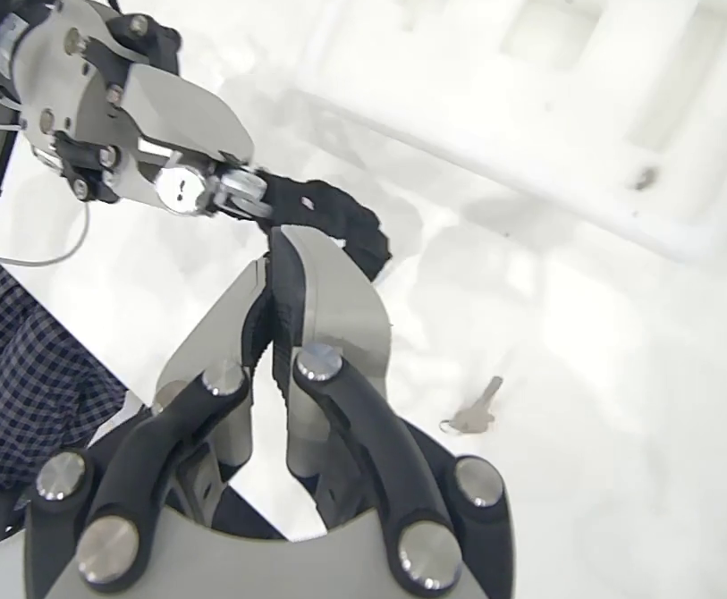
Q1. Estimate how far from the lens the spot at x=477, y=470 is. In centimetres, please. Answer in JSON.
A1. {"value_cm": 7.8}

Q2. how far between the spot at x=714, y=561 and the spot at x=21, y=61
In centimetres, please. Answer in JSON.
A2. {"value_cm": 51.8}

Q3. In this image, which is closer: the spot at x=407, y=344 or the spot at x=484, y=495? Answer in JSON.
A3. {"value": "spot at x=484, y=495"}

